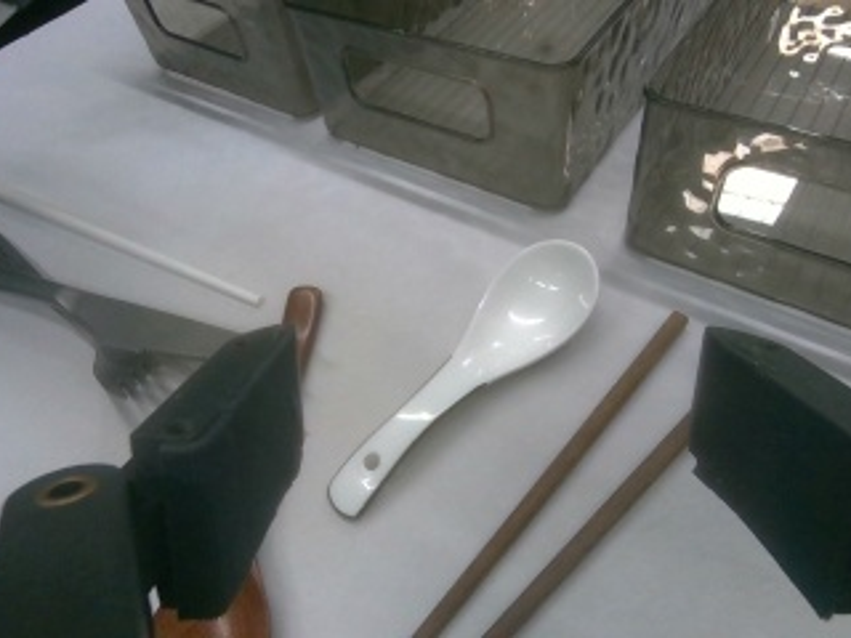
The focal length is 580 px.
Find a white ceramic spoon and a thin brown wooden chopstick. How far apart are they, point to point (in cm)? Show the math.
White ceramic spoon: pixel (541, 299), depth ≈ 24.8 cm
Thin brown wooden chopstick: pixel (591, 431), depth ≈ 20.9 cm
Difference in the image plane ≈ 5.1 cm
Depth difference = 24.8 - 20.9 = 3.9 cm
Straight-line distance = sqrt(difference in the image plane^2 + depth difference^2) = sqrt(5.1^2 + 3.9^2) = 6.4 cm
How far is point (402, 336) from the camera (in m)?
0.246
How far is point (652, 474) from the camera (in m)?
0.197
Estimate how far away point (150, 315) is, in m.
0.249
